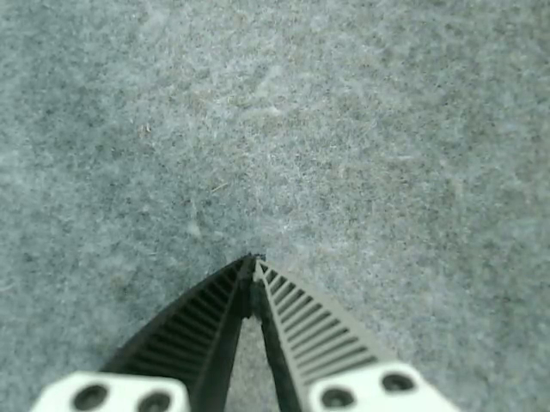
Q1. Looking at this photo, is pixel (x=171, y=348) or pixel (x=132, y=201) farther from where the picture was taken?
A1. Pixel (x=132, y=201).

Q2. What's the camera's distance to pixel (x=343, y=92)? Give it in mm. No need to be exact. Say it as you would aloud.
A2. One hundred forty-two millimetres.

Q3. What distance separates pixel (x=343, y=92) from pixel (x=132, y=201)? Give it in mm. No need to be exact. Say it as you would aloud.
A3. Eighty-five millimetres.

